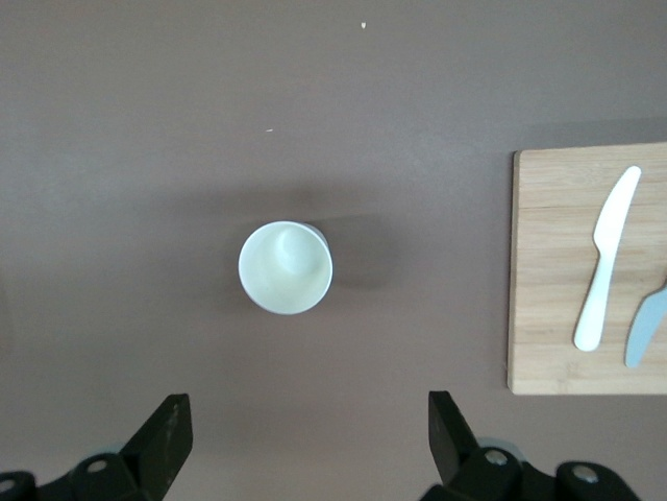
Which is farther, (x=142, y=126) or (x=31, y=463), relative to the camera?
(x=31, y=463)

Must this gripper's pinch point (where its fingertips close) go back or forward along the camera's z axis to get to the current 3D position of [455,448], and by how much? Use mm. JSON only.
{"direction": "back", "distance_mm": 51}

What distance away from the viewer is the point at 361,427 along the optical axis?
433 mm

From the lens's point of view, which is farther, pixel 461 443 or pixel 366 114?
pixel 366 114

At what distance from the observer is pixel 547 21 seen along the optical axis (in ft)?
1.153

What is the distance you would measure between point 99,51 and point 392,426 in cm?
47.8

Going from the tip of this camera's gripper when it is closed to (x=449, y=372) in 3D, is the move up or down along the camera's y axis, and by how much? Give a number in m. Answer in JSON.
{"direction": "down", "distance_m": 0.064}

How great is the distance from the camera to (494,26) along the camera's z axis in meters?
0.355

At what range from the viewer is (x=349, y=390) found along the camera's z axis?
0.427 meters

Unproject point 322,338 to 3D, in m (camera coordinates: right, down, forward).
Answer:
(-0.014, 0.090, 0.419)

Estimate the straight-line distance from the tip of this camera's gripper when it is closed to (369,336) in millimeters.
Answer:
256

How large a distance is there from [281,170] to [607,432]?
42.7 centimetres

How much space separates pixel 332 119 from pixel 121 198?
0.228 meters

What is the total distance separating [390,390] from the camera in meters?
0.423

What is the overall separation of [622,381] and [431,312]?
195 mm

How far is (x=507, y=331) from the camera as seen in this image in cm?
40.3

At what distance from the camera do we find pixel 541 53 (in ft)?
1.169

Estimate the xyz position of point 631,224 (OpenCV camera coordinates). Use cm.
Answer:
(26.7, -2.5, 36.2)

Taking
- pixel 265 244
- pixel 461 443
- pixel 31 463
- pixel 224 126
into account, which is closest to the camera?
pixel 461 443

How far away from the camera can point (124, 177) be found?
1.324ft

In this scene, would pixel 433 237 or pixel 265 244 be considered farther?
pixel 433 237

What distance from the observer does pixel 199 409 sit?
17.45 inches

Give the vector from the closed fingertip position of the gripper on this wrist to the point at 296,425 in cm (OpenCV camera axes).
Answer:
(-3.2, 12.9, 27.4)

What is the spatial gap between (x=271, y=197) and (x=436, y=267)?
17.6cm

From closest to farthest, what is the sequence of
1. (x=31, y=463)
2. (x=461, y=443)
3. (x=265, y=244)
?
1. (x=461, y=443)
2. (x=265, y=244)
3. (x=31, y=463)

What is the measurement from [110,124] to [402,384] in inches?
15.54

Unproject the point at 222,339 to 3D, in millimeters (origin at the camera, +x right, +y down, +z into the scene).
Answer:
(-120, 93, 427)
